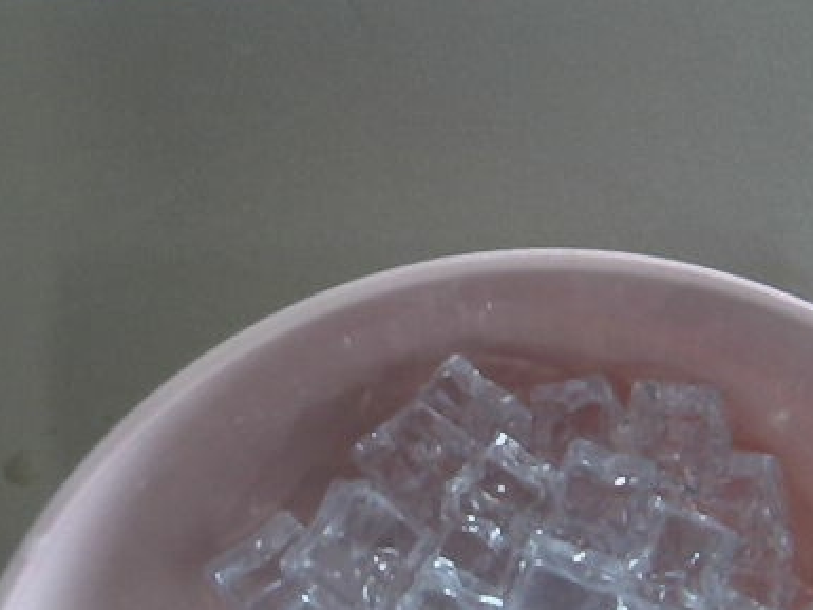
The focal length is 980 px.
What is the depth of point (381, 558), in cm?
21.5
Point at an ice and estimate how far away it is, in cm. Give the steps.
Location: (248, 577)
Edges: (244, 542), (285, 599)
Size in pixels = √((285 - 244)² + (599 - 542)²) = 70 px
Real size ≈ 1.6 cm
Distance = focal length · real size / size in pixels = 980 · 1.6 / 70 = 22.4 cm
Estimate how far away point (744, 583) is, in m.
0.213
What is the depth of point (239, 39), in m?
0.268
